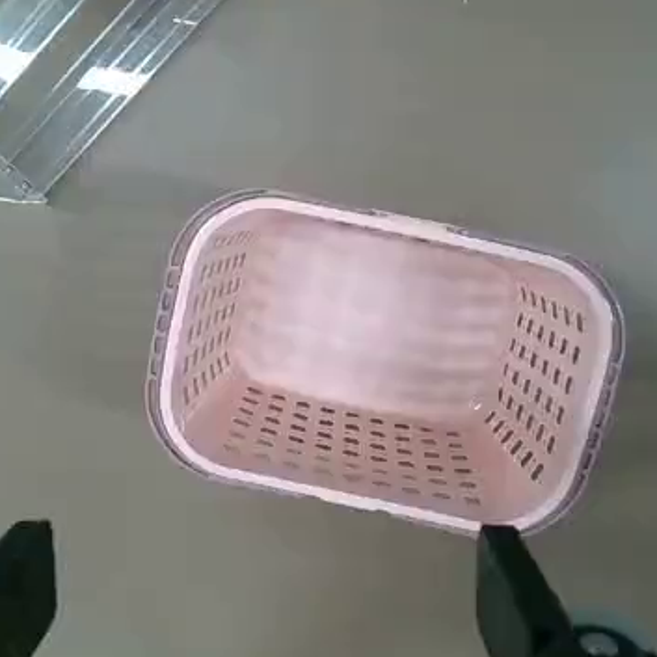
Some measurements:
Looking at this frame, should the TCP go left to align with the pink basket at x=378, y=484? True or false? false
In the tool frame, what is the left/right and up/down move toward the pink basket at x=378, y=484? right 5.3 cm, down 12.7 cm
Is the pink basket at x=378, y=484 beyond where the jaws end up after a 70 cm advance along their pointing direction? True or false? false
